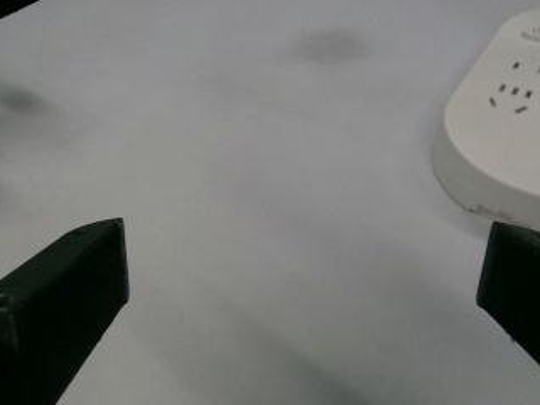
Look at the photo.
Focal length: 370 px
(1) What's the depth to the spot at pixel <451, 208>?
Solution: It's roughly 193 mm from the lens.
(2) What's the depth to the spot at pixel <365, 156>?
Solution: It's roughly 224 mm from the lens.
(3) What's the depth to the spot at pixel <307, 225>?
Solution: It's roughly 200 mm from the lens.
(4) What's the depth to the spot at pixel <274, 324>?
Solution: It's roughly 169 mm from the lens.
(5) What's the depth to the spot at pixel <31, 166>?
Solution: It's roughly 268 mm from the lens.
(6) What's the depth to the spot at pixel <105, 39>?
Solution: It's roughly 381 mm from the lens.
